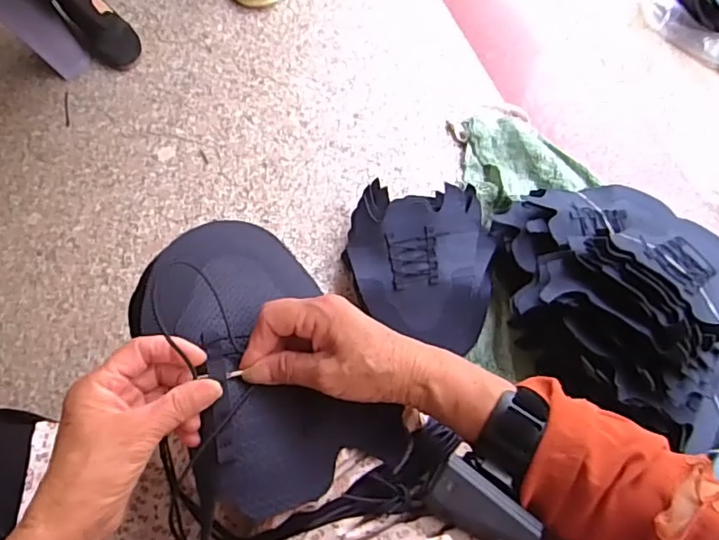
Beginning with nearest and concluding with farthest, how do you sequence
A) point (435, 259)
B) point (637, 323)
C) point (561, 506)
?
point (561, 506)
point (637, 323)
point (435, 259)

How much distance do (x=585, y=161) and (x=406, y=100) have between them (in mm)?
354

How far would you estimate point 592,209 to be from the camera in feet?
2.697

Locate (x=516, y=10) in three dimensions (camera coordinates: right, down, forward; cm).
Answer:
(33.7, -55.7, 111.1)

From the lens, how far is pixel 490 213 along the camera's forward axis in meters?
0.905

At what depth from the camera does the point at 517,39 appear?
1.083 metres

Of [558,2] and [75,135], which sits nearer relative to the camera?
[75,135]

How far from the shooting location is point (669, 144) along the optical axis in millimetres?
1005

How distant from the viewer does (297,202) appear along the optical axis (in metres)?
0.946

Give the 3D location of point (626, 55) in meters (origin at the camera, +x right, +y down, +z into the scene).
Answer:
(0.556, -0.448, 1.090)

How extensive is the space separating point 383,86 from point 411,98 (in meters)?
0.062

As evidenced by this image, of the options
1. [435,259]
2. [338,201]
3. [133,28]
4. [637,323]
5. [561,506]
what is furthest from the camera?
[133,28]

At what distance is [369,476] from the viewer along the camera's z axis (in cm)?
37.1

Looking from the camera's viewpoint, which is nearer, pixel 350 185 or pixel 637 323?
pixel 637 323

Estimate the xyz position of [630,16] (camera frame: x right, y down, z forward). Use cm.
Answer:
(58.9, -55.4, 113.1)

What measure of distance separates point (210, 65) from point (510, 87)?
607mm

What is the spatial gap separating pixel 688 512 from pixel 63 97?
1.168 m

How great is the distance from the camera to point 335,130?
1002 mm

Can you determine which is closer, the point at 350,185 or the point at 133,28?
the point at 350,185

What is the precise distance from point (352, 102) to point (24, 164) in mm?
627

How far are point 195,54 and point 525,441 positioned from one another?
102.1cm

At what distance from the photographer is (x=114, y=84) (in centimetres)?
105.5

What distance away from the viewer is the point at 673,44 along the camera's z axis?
1.122m
